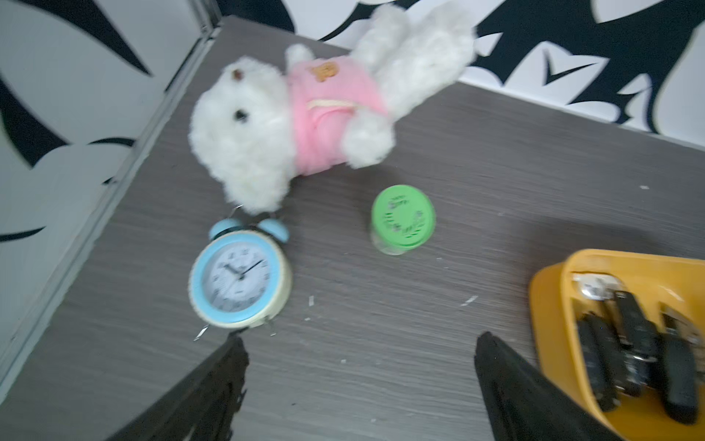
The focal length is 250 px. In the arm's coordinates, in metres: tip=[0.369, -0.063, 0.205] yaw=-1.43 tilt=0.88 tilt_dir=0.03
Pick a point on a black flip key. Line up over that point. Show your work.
Black flip key: at (603, 389)
Going straight down, the gripper lands at: (335, 335)
Gap right in the picture: about 0.278 m
Gap up in the picture: about -0.049 m
Picture right, in the arm's axes = (cos(yaw), sin(yaw)) = (cos(-1.43), sin(-1.43)) = (0.140, -0.990)
Picture up, in the arm's axes = (-sin(yaw), cos(yaw)) = (0.990, 0.140)
Move = gap right * picture right + gap up * picture up = 0.278 * (0.140, -0.990) + (-0.049) * (0.990, 0.140) = (-0.010, -0.282) m
Goal = tip + move = (0.369, -0.063) + (-0.010, -0.282) = (0.359, -0.345) m
Distance to move = sqrt((-0.010)^2 + (-0.282)^2) = 0.282 m
Already lined up (within 0.02 m)? 0.282 >= 0.02, so no
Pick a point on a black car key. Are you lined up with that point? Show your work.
Black car key: at (606, 337)
Going straight down, the gripper lands at: (335, 335)
Gap right in the picture: about 0.301 m
Gap up in the picture: about -0.003 m
Picture right, in the arm's axes = (cos(yaw), sin(yaw)) = (cos(-1.43), sin(-1.43)) = (0.140, -0.990)
Picture up, in the arm's axes = (-sin(yaw), cos(yaw)) = (0.990, 0.140)
Move = gap right * picture right + gap up * picture up = 0.301 * (0.140, -0.990) + (-0.003) * (0.990, 0.140) = (0.039, -0.298) m
Goal = tip + move = (0.369, -0.063) + (0.039, -0.298) = (0.408, -0.361) m
Distance to move = sqrt(0.039^2 + (-0.298)^2) = 0.301 m
Lined up (within 0.02 m)? 0.301 >= 0.02, so no
